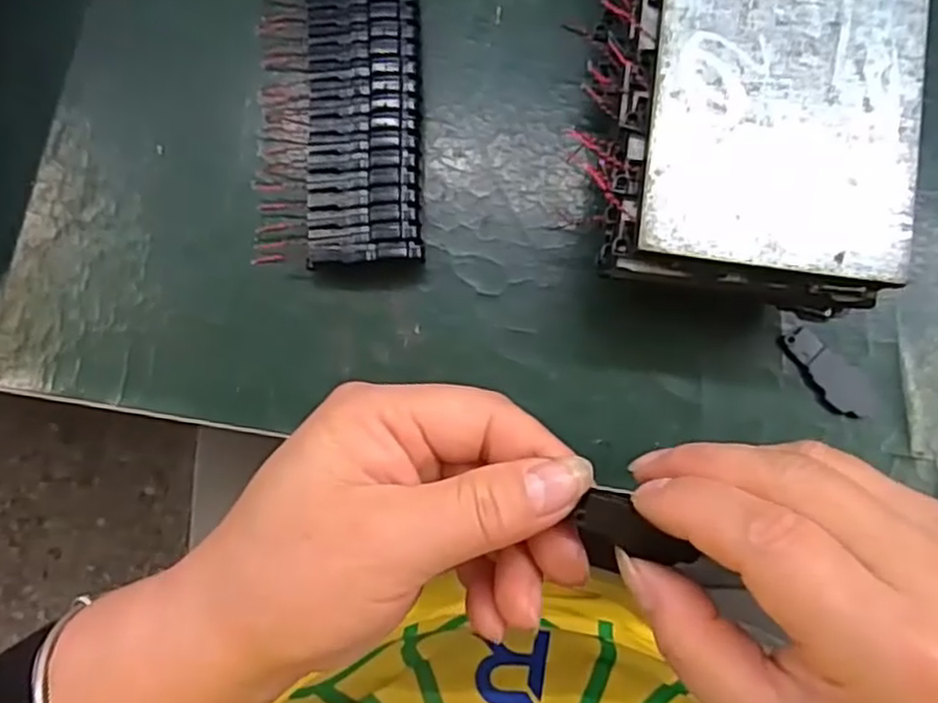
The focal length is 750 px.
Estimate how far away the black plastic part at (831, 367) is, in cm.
27.0
